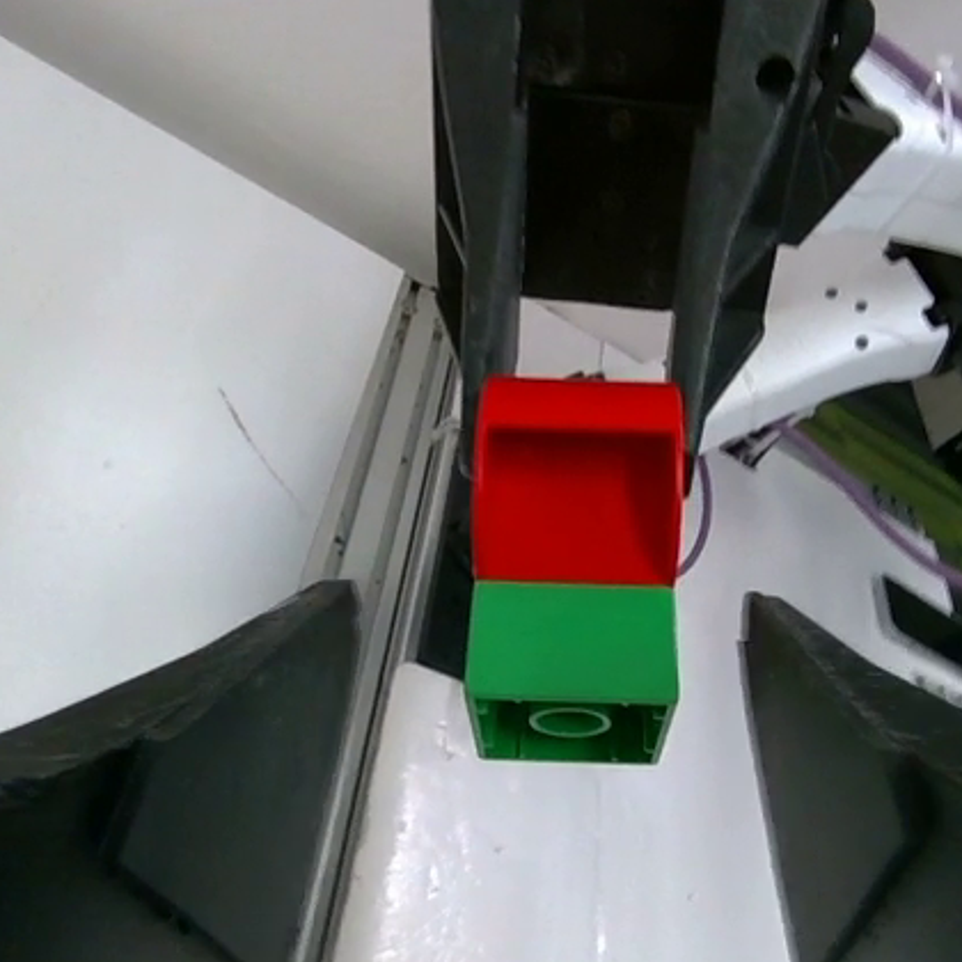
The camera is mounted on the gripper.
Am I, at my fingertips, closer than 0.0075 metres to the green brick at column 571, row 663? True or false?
false
